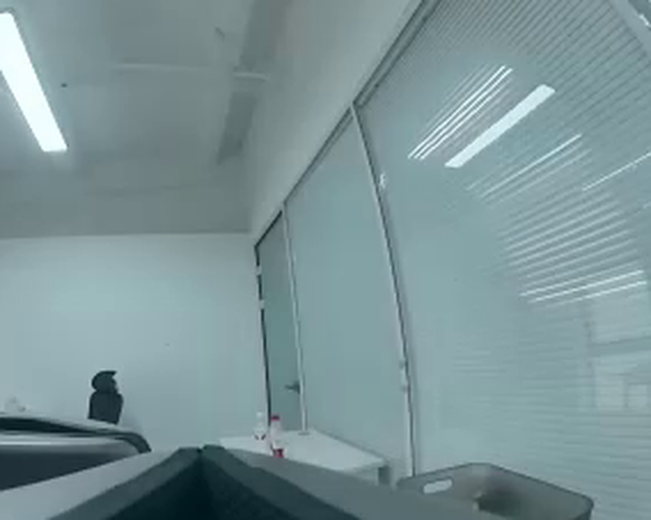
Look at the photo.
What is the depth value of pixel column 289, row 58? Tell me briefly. From where the picture was taken, pixel column 289, row 58 is about 229.6 cm away.
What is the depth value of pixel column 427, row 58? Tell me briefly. From where the picture was taken, pixel column 427, row 58 is about 122.0 cm away.
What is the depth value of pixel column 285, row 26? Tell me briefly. From where the picture was taken, pixel column 285, row 26 is about 233.0 cm away.
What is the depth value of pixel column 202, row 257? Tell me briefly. From where the picture was taken, pixel column 202, row 257 is about 319.8 cm away.
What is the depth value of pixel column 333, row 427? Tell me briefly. From where the picture was taken, pixel column 333, row 427 is about 187.8 cm away.
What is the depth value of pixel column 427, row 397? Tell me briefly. From where the picture was taken, pixel column 427, row 397 is about 127.9 cm away.
